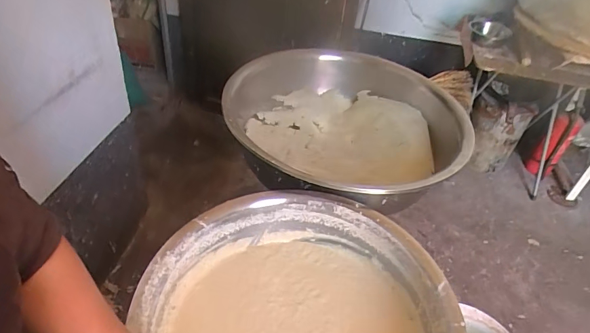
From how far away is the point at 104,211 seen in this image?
138.4 centimetres

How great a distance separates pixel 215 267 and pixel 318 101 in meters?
0.73

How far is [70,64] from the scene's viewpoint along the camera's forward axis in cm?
101.8

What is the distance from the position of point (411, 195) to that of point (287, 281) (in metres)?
0.34

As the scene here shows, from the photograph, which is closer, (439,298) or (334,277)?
(439,298)

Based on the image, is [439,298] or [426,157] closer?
[439,298]

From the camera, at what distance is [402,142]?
1.20 meters

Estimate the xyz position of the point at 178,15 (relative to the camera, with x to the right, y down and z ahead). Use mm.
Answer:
(-664, -856, 2259)

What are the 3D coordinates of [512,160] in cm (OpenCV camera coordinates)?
(110.0, -3.3, 201.5)

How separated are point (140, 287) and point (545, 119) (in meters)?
1.94

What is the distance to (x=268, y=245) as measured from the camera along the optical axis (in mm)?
897

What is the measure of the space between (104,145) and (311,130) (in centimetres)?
65.7

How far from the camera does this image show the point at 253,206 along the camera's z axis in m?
0.88

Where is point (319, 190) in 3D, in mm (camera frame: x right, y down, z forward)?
(55, 54, 891)

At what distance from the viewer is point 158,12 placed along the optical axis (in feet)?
7.45

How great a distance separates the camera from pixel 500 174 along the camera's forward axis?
202.1 cm

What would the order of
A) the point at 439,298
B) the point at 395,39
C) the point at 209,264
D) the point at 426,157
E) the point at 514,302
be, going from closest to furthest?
the point at 439,298, the point at 209,264, the point at 426,157, the point at 514,302, the point at 395,39

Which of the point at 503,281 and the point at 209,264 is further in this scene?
the point at 503,281

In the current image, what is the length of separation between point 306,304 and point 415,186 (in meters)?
0.34

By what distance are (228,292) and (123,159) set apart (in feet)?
2.66

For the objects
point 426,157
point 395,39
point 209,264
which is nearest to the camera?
point 209,264

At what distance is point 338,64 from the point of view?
1.34 meters

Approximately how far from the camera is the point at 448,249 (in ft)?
5.50
